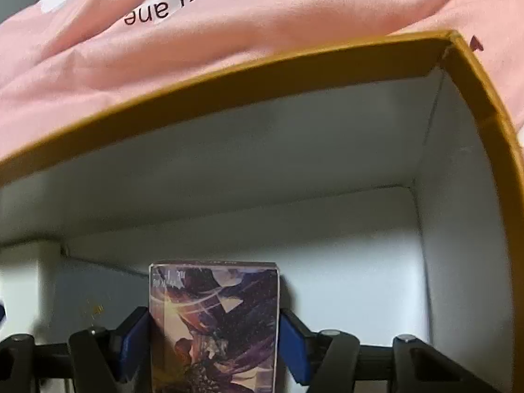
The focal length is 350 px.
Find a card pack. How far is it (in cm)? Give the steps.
Pixel: (214, 333)
Endpoints: (152, 332), (279, 332)
Size in the image = 279 − 152 = 127 px
Real size ≈ 4.7 cm
Depth = focal length × real size / size in the image = 350 × 4.7 / 127 = 13.0 cm
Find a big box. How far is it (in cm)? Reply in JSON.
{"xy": [491, 114], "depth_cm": 5.6}
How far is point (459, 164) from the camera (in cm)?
8.3
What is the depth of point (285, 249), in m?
0.180
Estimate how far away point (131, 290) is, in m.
0.182
